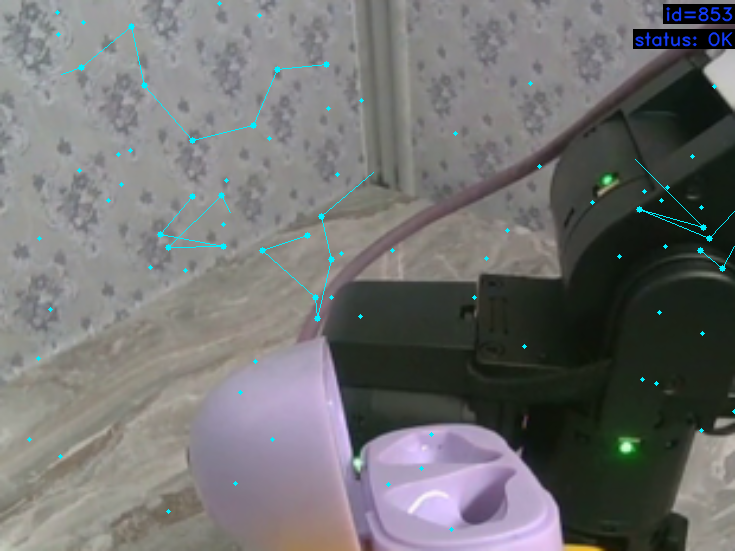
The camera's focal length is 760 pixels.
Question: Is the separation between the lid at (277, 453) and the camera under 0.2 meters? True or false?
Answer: True

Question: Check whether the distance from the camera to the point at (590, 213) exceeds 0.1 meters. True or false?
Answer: True

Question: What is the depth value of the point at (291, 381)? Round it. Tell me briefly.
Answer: Depth: 0.08 meters.

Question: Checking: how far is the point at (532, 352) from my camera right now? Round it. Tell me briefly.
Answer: Roughly 0.22 meters.

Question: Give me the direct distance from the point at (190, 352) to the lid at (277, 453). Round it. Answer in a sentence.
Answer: They're about 0.57 meters apart.

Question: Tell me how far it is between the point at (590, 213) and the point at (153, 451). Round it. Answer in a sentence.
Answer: I'd say 0.41 meters.

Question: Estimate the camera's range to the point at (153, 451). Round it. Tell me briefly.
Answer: Maybe 0.53 meters.

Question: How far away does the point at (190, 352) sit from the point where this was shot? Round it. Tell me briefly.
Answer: 0.63 meters or so.

